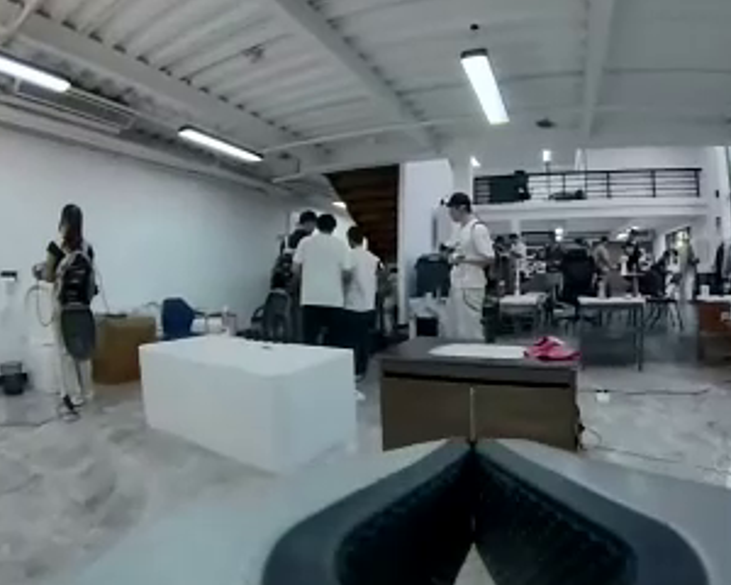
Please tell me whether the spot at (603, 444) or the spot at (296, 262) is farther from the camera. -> the spot at (296, 262)
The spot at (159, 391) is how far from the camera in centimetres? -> 255 centimetres
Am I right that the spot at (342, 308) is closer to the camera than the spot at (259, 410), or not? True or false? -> false
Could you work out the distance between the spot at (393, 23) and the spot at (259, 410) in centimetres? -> 268 centimetres
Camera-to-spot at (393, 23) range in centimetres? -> 230 centimetres
